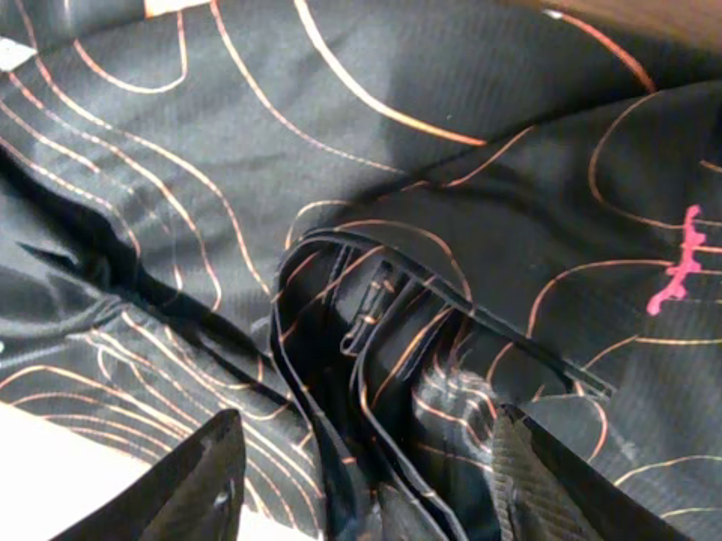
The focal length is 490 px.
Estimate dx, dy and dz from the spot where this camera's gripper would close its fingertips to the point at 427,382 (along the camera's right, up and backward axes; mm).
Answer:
(19, 2, -48)

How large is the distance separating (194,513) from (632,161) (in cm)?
12.3

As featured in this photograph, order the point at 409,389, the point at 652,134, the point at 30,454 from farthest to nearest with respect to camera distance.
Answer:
the point at 30,454
the point at 409,389
the point at 652,134

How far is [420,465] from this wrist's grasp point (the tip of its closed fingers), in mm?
65

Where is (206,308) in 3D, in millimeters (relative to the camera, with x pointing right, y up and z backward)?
(-55, -14, -175)

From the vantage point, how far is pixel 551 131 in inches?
4.96

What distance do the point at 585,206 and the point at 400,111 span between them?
57mm

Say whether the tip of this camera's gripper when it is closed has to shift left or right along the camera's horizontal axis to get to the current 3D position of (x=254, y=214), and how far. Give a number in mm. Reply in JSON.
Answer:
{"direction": "left", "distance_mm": 36}

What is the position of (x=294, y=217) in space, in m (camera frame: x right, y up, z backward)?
(-0.021, 0.017, -0.158)

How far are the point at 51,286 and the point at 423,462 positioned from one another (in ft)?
0.464

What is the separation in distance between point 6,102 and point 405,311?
153 mm

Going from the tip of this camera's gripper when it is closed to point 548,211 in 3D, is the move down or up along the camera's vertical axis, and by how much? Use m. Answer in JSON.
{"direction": "up", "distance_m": 0.050}

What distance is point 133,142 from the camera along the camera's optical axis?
0.529 ft

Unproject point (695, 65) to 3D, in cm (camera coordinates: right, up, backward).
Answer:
(8.3, 5.1, -11.8)

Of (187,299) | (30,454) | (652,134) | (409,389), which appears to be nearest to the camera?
(652,134)

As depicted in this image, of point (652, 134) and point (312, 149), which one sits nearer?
point (652, 134)

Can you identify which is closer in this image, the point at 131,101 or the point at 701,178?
the point at 701,178

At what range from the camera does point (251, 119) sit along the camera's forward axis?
151 millimetres

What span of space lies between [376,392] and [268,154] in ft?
0.265

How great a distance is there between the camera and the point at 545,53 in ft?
0.412

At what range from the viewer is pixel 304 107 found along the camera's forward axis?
5.75 inches

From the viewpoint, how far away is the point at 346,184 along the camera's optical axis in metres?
0.150

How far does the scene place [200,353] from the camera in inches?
6.96

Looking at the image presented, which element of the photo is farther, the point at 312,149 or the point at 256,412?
the point at 256,412

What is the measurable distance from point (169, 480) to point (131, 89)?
0.132 m

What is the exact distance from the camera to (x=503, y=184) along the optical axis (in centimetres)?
13.2

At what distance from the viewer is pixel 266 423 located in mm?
179
